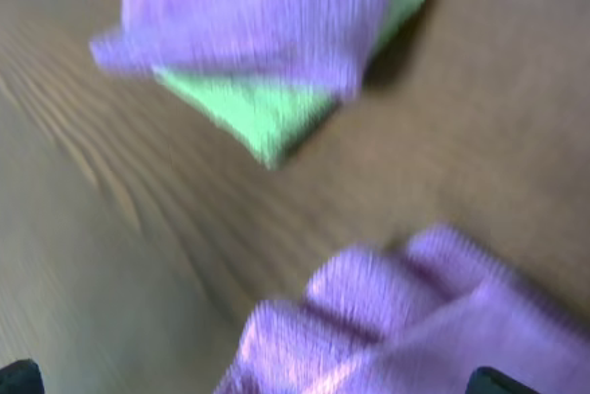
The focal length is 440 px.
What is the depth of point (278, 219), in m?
0.237
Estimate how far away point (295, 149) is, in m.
0.243
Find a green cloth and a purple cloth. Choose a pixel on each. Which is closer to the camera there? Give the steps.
Green cloth: at (270, 113), depth ≈ 23.1 cm
Purple cloth: at (297, 41), depth ≈ 19.3 cm
Compare the depths: 19.3 < 23.1
Answer: purple cloth
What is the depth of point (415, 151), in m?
0.211
